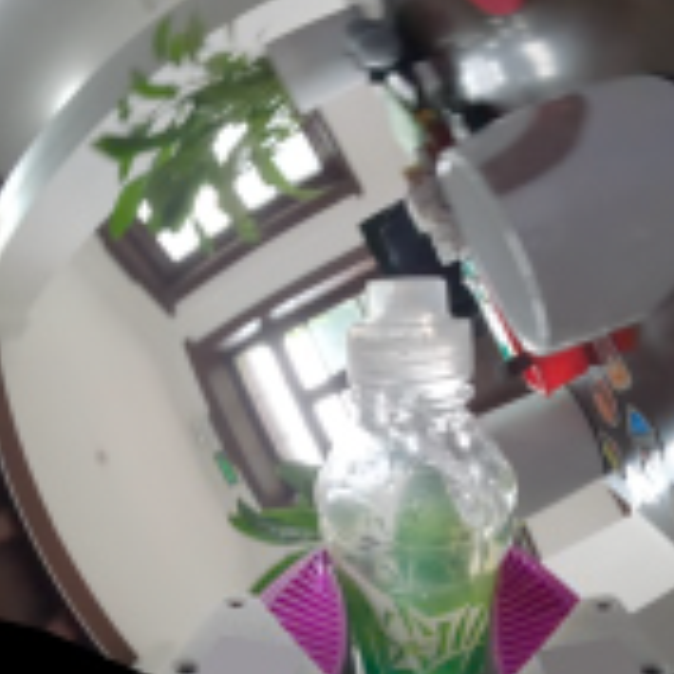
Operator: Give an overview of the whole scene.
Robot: The view is a tilted, wide-angle look at an indoor room with pale walls and dark-framed windows. A clear bottle with a green label stands in front, between two purple ridged fingertips. Green leaves, a large whitish rounded object and some blurry clutter are behind it.
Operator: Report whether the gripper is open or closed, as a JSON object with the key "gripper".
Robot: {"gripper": "open"}
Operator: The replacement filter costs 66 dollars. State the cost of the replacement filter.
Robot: 66 dollars
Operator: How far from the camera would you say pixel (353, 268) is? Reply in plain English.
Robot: Relative to the camera, pixel (353, 268) sits at a depth of 3.50 m.
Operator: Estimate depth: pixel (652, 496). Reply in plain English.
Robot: From the lens, pixel (652, 496) is about 0.28 m away.
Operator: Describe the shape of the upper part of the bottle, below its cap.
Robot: Rounded, narrowing to a neck
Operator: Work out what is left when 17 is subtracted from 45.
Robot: Subtracting 17 from 45 leaves 28.
